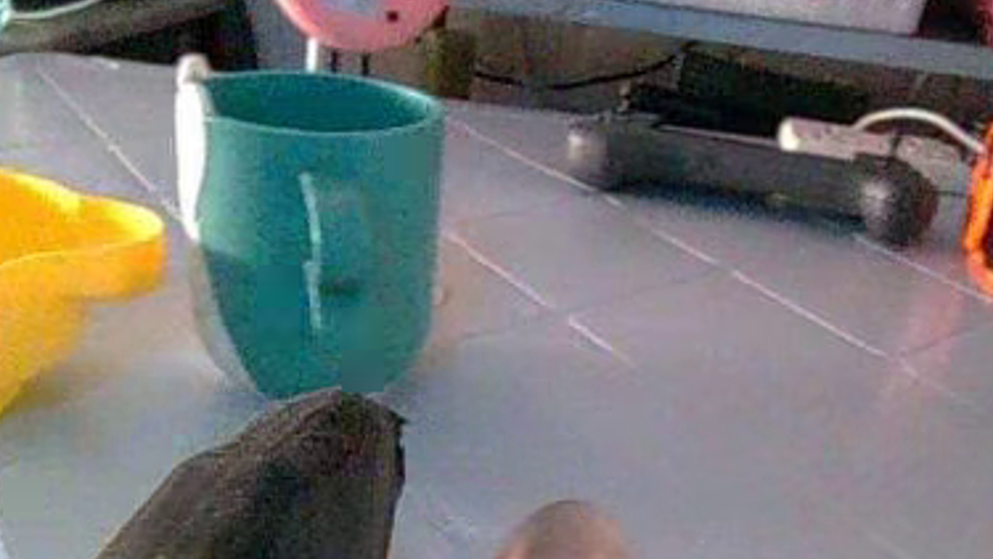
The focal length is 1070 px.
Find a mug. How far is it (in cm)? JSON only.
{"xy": [305, 168], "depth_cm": 30.8}
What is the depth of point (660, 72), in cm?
102.2
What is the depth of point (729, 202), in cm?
60.2
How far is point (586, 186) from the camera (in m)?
0.605
